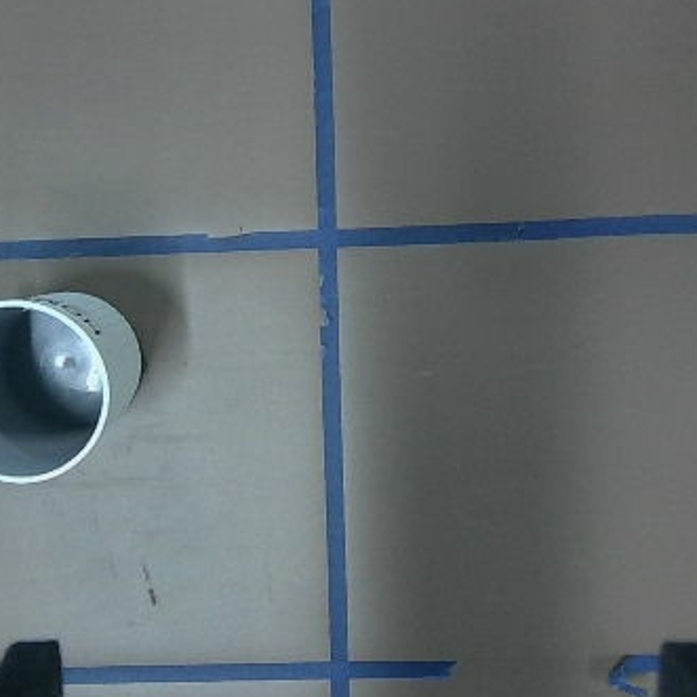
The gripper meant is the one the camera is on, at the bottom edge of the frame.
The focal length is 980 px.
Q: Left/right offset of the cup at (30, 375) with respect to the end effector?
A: 15.0 cm left
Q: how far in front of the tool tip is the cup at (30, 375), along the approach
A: 37.3 cm
